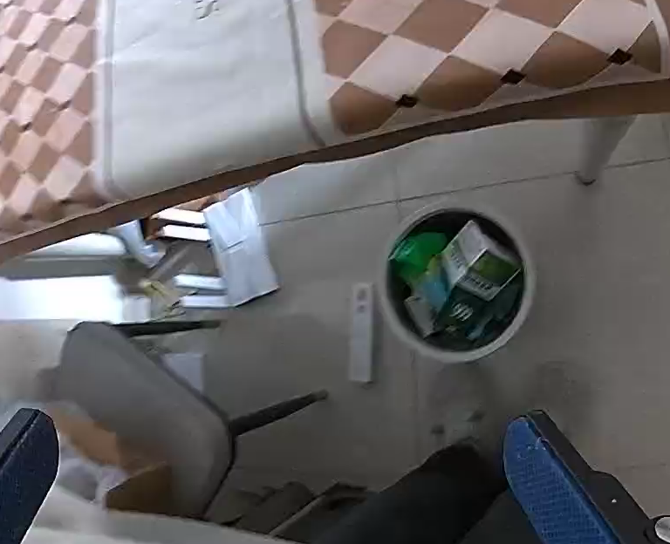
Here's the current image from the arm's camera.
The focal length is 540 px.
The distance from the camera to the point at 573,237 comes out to 94 centimetres.
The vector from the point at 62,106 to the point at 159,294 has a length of 82 centimetres.
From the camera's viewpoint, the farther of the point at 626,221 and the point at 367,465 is the point at 367,465.
